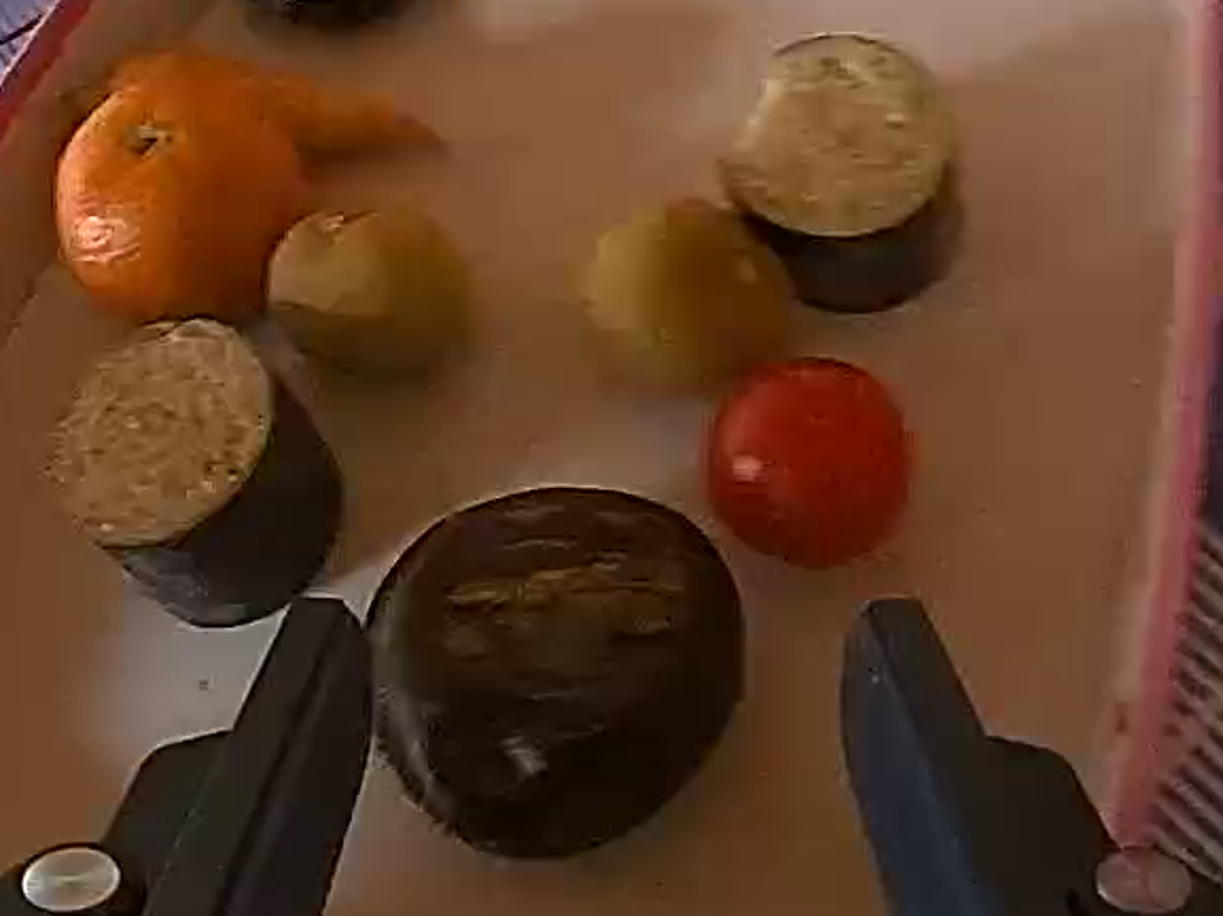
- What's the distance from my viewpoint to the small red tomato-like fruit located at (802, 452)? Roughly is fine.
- About 6 in.
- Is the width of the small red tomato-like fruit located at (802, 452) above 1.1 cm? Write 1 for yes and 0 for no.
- 1
